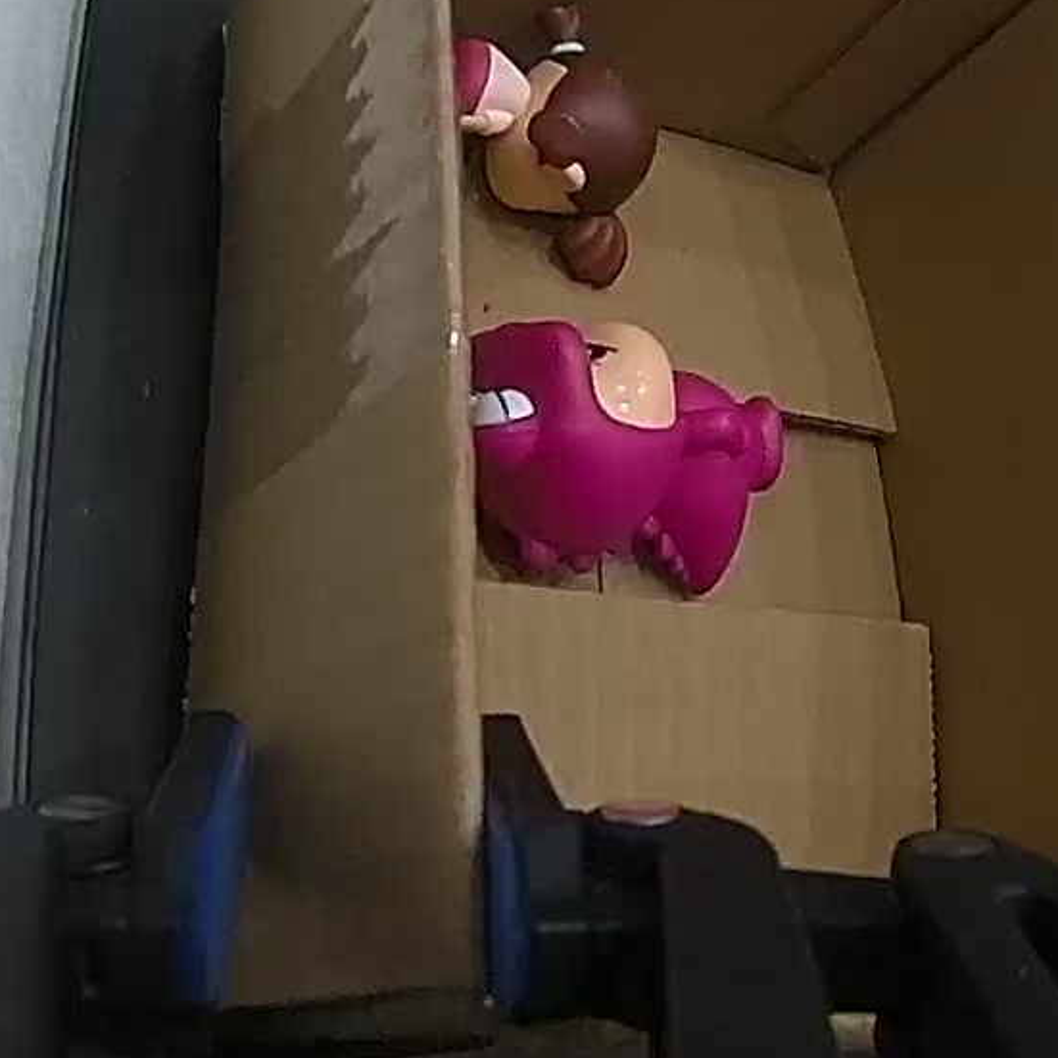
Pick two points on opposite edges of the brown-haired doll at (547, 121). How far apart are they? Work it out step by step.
True span ≈ 4.4 cm
Opposite edges: (498, 49), (627, 237)
Span in pixels = √((627 − 498)² + (237 − 49)²) = 228 px
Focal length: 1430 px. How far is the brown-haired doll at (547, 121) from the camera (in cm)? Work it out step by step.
Distance from the camera = focal length × true span ÷ span in pixels = 1430 × 4.4 ÷ 228 = 27.6 cm
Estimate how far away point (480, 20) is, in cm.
27.4
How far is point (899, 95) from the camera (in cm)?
28.8
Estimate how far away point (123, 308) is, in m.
0.247
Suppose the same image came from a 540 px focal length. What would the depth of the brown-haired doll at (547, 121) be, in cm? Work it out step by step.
Distance from the camera = focal length × true span ÷ span in pixels = 540 × 4.4 ÷ 228 = 10.4 cm
